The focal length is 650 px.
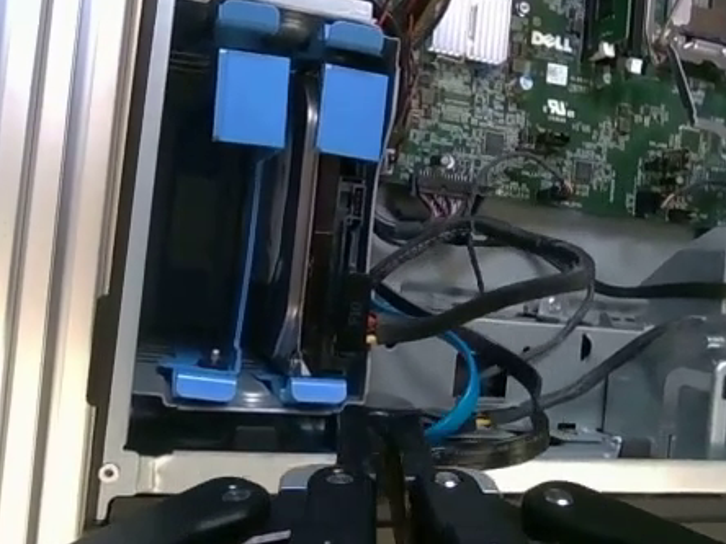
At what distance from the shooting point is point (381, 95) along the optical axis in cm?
19.0

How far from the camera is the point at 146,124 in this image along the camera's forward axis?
0.157 meters

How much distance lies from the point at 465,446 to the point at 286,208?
0.288 feet

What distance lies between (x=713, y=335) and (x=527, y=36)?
20.0cm

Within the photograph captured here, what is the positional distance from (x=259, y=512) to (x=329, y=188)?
0.105 meters

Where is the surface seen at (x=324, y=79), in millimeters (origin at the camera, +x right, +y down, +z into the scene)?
(-11, -56, 184)

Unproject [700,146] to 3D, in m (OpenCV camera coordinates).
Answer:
(0.205, -0.077, 0.400)

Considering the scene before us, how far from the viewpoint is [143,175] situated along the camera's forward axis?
0.517 ft

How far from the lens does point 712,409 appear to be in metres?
0.230

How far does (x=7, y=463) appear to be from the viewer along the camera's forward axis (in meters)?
0.294

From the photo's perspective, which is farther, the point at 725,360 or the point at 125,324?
the point at 725,360

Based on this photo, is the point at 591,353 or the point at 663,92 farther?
the point at 663,92

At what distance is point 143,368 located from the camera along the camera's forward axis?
17.6cm

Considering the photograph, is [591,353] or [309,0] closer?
[309,0]

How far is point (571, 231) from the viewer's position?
1.260 ft

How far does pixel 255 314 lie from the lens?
216 mm

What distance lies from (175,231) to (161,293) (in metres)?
0.031

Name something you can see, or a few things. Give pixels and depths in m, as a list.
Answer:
- disk [332, 234]: 0.191 m
- motherboard [591, 53]: 0.362 m
